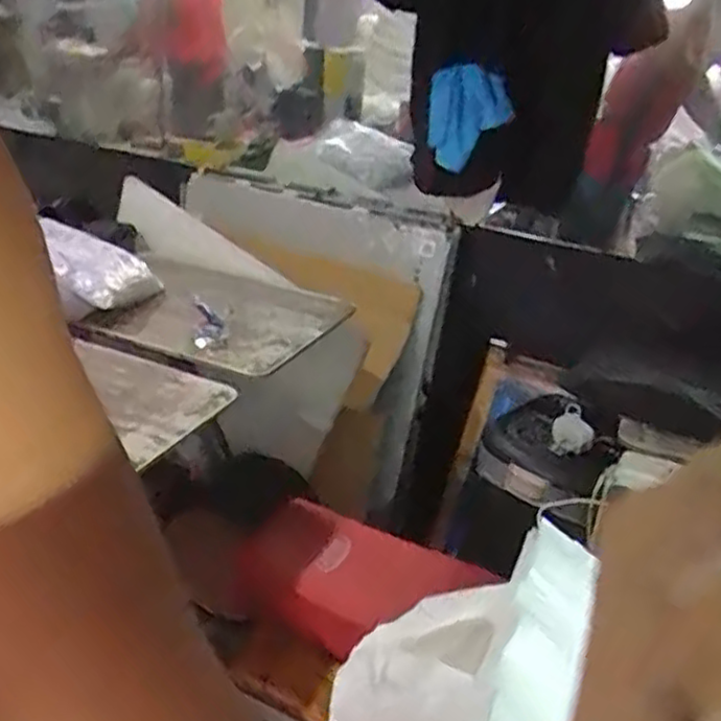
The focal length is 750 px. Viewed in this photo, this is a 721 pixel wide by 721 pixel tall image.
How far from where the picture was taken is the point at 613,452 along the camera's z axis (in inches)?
47.20

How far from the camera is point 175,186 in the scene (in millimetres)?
2012

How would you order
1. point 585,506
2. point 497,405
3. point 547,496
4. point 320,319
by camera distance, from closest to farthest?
1. point 585,506
2. point 547,496
3. point 320,319
4. point 497,405

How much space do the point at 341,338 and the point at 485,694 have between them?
3.730 ft

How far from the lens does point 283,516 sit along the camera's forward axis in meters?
1.309

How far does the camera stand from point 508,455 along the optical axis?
4.303ft

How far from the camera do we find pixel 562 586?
588mm

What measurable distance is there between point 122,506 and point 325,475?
158.2cm

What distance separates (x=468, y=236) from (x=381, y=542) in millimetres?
862

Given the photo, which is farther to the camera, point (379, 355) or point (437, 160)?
point (379, 355)

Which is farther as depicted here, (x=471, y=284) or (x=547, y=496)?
(x=471, y=284)

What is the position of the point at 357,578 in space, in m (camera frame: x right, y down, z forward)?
(-0.004, 0.337, 1.165)

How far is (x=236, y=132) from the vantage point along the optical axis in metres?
2.784

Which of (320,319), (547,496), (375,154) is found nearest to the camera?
(547,496)

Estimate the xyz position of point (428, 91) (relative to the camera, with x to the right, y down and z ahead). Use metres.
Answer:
(0.140, -0.549, 1.537)

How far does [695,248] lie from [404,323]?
1026 mm

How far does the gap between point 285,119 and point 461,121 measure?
1449 mm

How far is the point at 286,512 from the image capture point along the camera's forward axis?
4.324ft

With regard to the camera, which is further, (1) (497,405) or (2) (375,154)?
(2) (375,154)

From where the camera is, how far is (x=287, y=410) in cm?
177.8

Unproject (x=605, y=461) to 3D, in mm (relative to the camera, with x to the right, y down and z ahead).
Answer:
(394, 162, 1211)

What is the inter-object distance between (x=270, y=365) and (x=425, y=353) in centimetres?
53.3

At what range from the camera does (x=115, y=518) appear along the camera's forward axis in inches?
10.33
